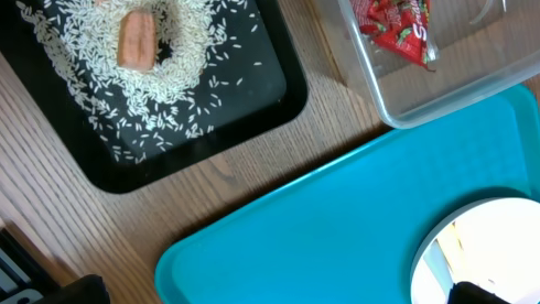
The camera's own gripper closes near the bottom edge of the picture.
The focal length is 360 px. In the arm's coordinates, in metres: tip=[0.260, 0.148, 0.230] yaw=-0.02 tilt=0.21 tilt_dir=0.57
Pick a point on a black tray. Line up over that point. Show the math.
Black tray: pixel (251, 114)
Where the gripper would land: (232, 117)
Offset right in the image ~ 0.017 m
Offset up in the image ~ 0.003 m
Image right, in the arm's axes = (cos(yaw), sin(yaw)) = (cos(-0.02), sin(-0.02)) = (1.000, -0.020)
Image up, in the arm's axes = (-sin(yaw), cos(yaw)) = (0.020, 1.000)
Move = offset right * image right + offset up * image up = 0.017 * (1.000, -0.020) + 0.003 * (0.020, 1.000) = (0.017, 0.003) m
Target = tip + move = (0.260, 0.148) + (0.017, 0.003) = (0.277, 0.151) m
Distance to move = sqrt(0.017**2 + 0.003**2) = 0.017 m
Lined up to begin with (within 0.02 m)? 0.017 < 0.02, so yes
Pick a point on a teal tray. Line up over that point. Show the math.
Teal tray: pixel (283, 283)
Where the gripper would land: (232, 117)
Offset right in the image ~ 0.050 m
Offset up in the image ~ -0.181 m
Image right, in the arm's axes = (cos(yaw), sin(yaw)) = (cos(-0.02), sin(-0.02)) = (1.000, -0.020)
Image up, in the arm's axes = (-sin(yaw), cos(yaw)) = (0.020, 1.000)
Move = offset right * image right + offset up * image up = 0.050 * (1.000, -0.020) + (-0.181) * (0.020, 1.000) = (0.046, -0.182) m
Target = tip + move = (0.260, 0.148) + (0.046, -0.182) = (0.306, -0.034) m
Distance to move = sqrt(0.046**2 + (-0.182)**2) = 0.188 m
Lined up to begin with (within 0.02 m)? 0.188 >= 0.02, so no
